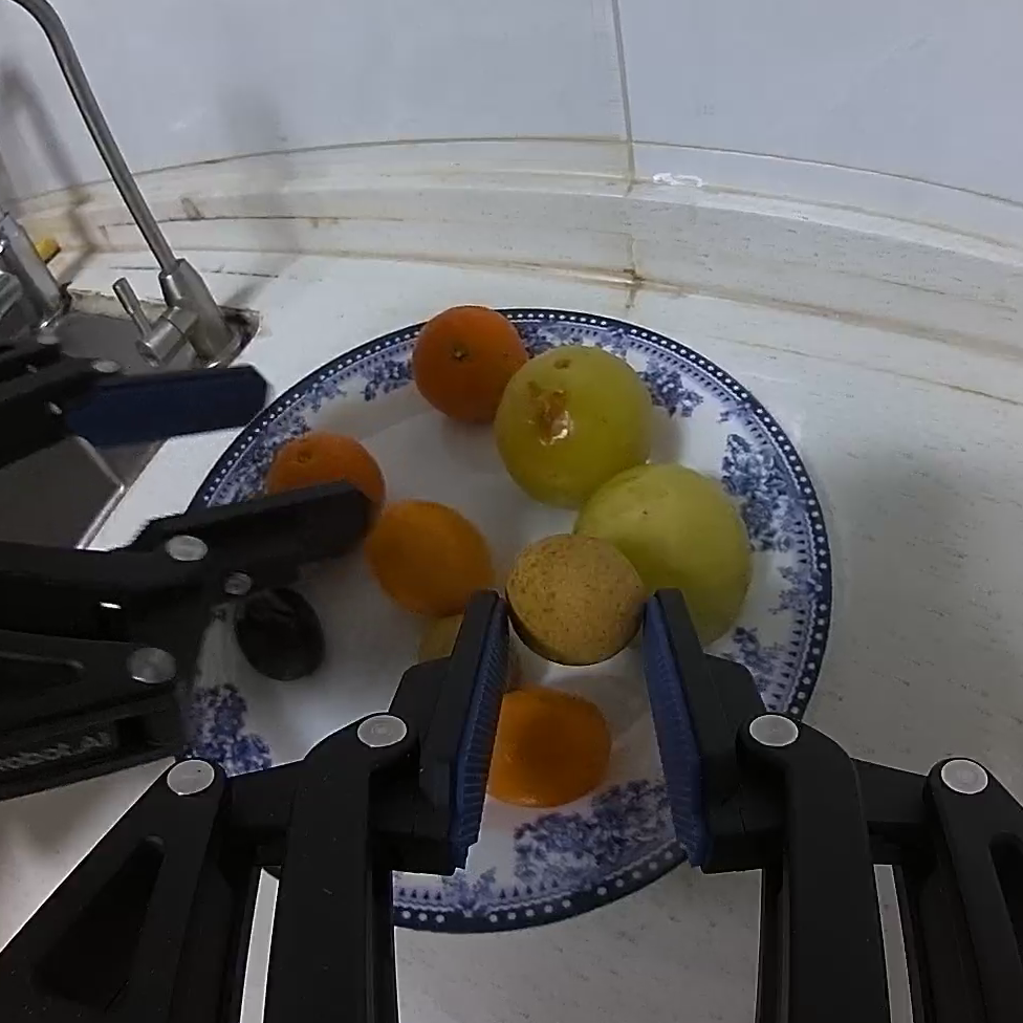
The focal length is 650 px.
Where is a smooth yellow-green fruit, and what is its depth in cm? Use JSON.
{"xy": [670, 542], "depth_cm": 14.4}
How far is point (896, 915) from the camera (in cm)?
10.8
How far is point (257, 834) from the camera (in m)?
0.06
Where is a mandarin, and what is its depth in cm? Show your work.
Pixel: (470, 363)
Opposite edges: (437, 409), (495, 310)
Size in the image = √((495 − 437)² + (409 − 310)²) = 115 px
True size ≈ 3.9 cm
Distance = focal length × true size / size in the image = 650 × 3.9 / 115 = 22.0 cm
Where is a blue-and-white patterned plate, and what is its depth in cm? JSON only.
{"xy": [785, 490], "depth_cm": 18.3}
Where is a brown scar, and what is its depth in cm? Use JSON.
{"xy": [548, 413], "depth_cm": 17.0}
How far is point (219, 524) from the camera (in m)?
0.11
